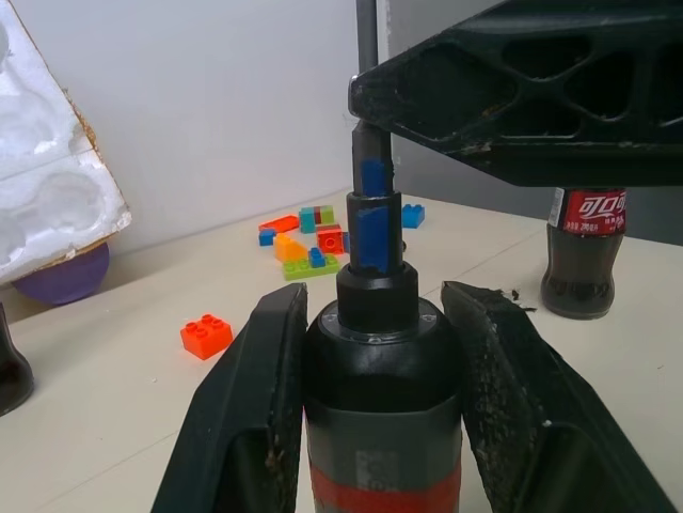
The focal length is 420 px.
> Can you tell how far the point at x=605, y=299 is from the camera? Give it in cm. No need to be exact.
34 cm.
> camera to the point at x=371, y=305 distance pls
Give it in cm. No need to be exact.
8 cm, roughly.
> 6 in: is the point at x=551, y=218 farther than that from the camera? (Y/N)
Y
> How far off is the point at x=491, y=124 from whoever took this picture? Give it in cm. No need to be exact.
Close to 6 cm.
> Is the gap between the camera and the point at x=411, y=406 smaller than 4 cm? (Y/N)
N
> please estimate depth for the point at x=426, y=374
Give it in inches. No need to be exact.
Somewhere near 3 in.
